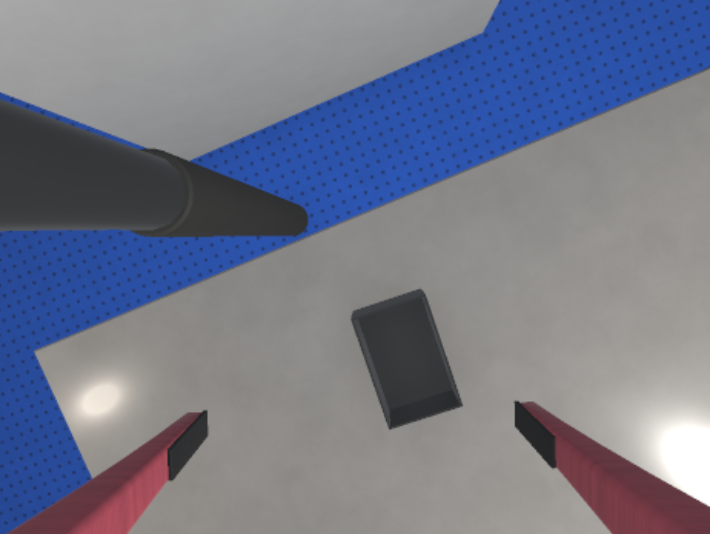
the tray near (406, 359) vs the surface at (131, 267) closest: the tray near (406, 359)
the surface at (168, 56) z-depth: 68.4 cm
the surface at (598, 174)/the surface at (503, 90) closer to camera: the surface at (598, 174)
